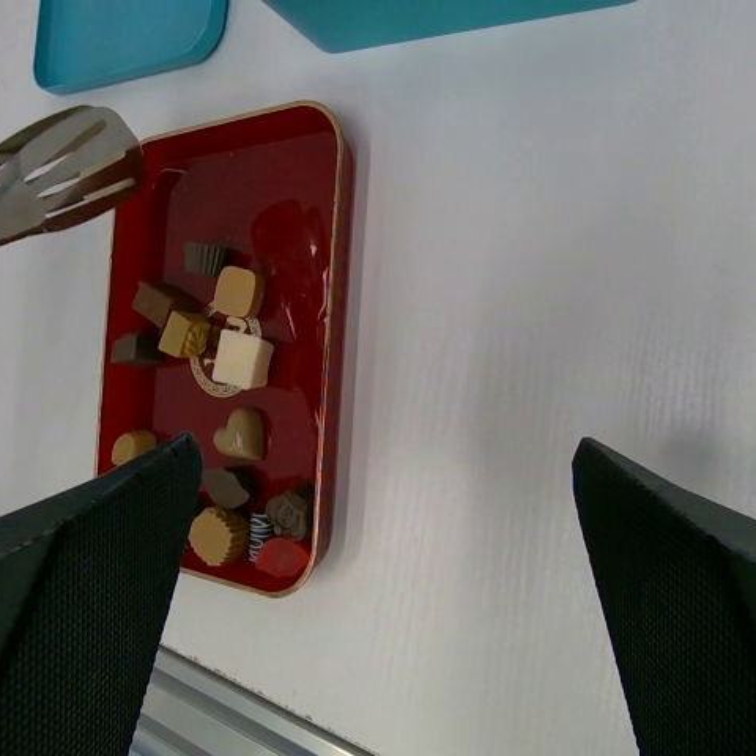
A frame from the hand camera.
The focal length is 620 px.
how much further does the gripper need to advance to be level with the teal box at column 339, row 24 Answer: 22.4 centimetres
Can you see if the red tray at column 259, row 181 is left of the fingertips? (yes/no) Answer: yes
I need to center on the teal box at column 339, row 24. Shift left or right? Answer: left
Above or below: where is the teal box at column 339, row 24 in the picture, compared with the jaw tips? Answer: above
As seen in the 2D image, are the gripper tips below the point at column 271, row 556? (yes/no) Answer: no
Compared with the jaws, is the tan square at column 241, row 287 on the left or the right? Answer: left
